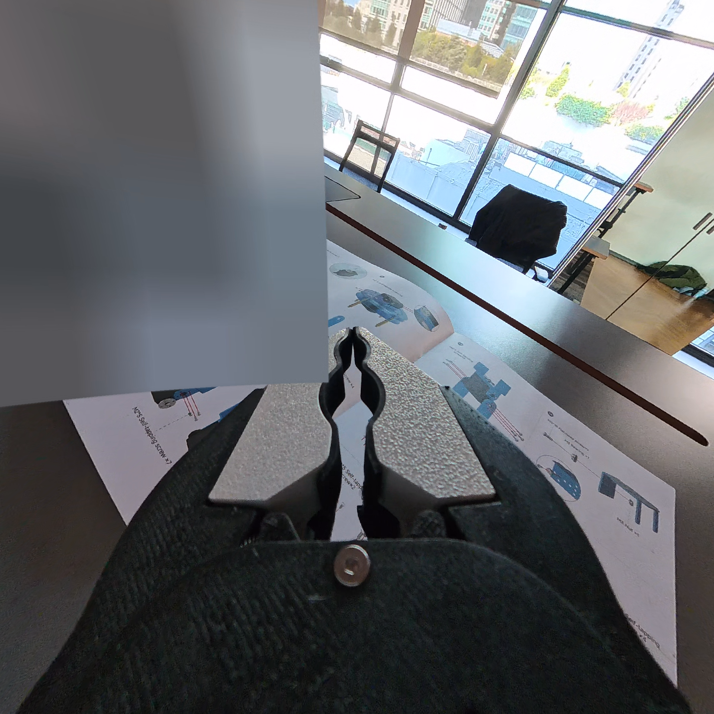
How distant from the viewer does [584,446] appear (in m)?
0.242

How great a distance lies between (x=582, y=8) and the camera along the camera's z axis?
85.70 inches

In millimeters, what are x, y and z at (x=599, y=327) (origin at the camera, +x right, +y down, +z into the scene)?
(335, -41, 414)

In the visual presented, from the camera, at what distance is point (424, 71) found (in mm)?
2940

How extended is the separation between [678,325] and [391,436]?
313.0 cm

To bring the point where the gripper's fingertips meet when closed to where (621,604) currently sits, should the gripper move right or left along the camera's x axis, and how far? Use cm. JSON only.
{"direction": "right", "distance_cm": 14.7}

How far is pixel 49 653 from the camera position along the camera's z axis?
10.3 centimetres

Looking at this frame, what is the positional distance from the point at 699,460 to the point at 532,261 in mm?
2448

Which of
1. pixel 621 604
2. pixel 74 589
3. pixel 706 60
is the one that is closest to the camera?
pixel 74 589

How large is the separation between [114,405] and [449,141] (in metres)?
3.819

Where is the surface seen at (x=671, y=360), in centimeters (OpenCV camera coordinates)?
(42.0, 0.4, 40.0)

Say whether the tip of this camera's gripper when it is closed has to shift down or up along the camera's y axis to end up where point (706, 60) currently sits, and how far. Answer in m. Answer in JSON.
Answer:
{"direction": "up", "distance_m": 1.935}

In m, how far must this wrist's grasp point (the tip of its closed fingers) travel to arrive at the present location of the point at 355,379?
0.071

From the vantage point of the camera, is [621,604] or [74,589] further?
[621,604]

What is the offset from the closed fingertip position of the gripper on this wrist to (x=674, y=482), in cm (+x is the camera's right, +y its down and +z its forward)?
(25.7, 11.4, 8.7)

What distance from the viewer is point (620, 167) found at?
2.424 metres

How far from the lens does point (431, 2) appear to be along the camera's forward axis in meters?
2.681

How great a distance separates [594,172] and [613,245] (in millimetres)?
647

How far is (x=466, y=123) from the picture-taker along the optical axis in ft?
9.513

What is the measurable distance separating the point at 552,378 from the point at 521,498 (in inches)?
11.05

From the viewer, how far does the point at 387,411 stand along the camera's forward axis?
87 mm

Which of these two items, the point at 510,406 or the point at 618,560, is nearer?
the point at 618,560

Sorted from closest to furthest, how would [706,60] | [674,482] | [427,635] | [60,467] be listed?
[427,635], [60,467], [674,482], [706,60]

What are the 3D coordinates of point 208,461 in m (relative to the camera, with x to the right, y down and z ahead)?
(-0.036, 0.025, 0.072)

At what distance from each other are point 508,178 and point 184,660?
12.072ft

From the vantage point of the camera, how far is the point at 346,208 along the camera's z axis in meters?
0.475

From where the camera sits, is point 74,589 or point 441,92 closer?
point 74,589
